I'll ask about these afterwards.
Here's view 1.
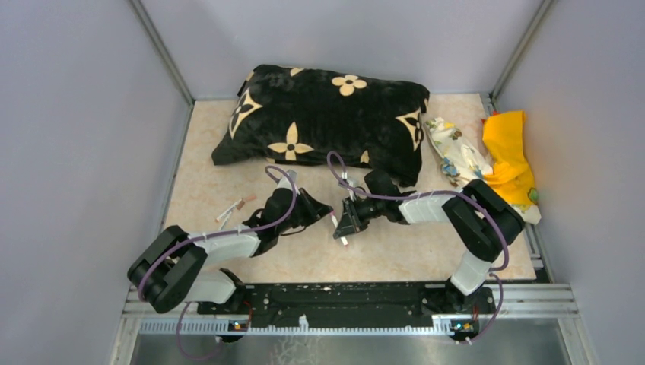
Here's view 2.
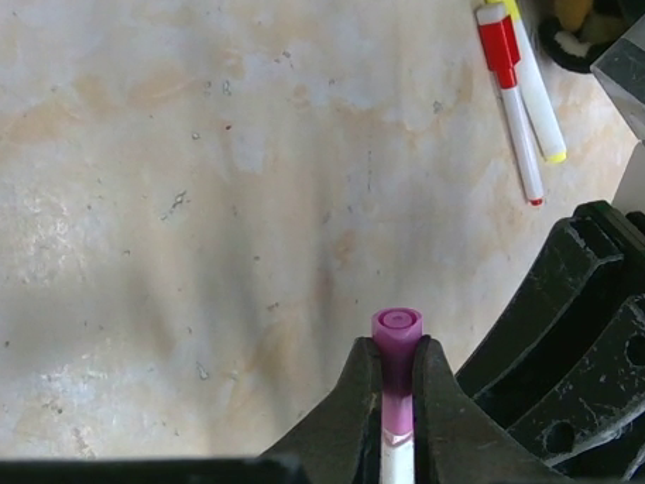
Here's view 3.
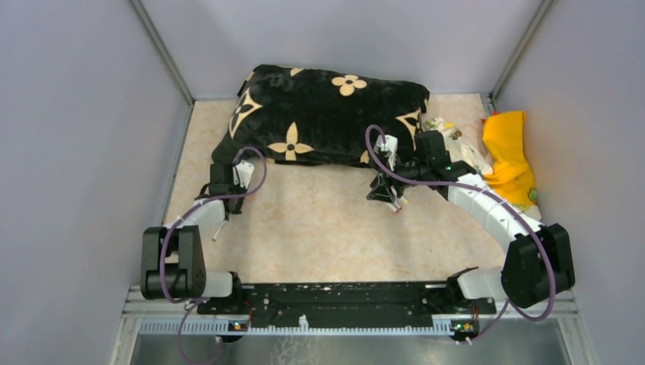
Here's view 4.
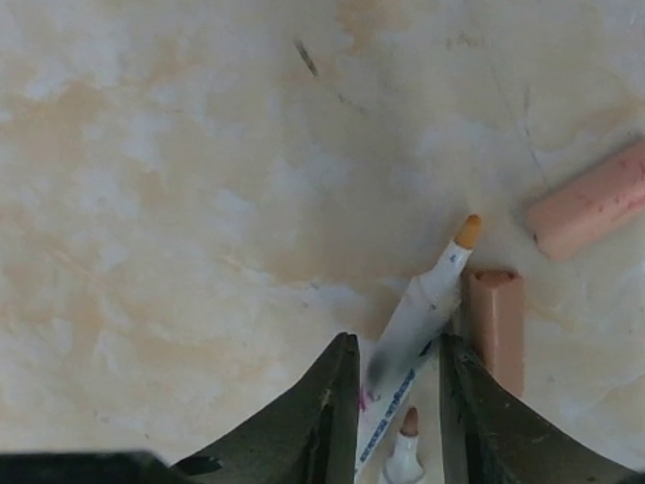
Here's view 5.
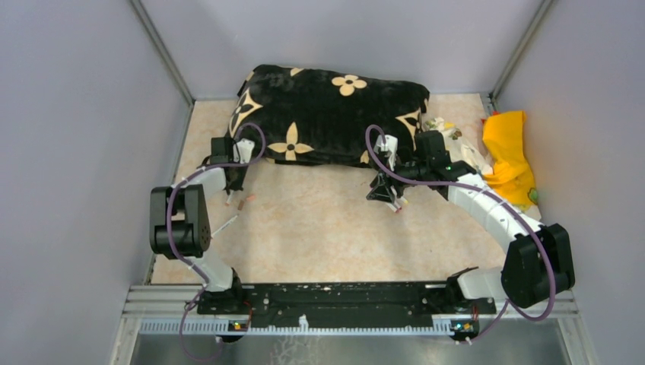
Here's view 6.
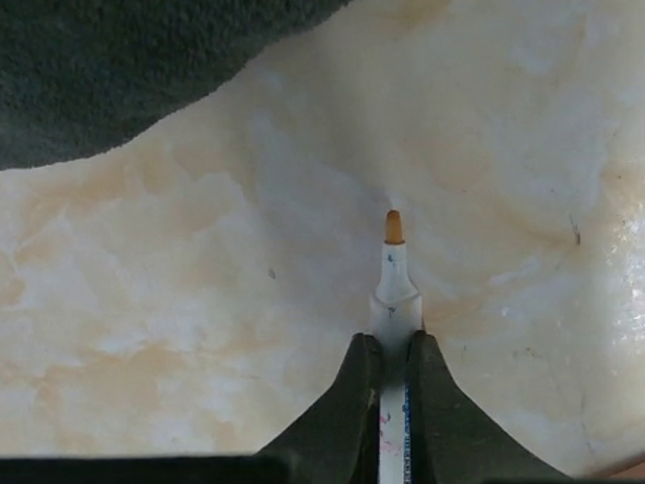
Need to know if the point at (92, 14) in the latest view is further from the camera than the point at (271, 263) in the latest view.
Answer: no
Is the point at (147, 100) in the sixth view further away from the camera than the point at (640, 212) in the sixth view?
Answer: no
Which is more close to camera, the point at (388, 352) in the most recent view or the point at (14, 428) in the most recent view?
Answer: the point at (388, 352) in the most recent view
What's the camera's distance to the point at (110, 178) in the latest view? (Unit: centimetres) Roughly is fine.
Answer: 17 cm
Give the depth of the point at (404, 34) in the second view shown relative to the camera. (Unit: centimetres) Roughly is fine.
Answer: 25 cm
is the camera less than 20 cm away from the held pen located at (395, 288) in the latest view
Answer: yes
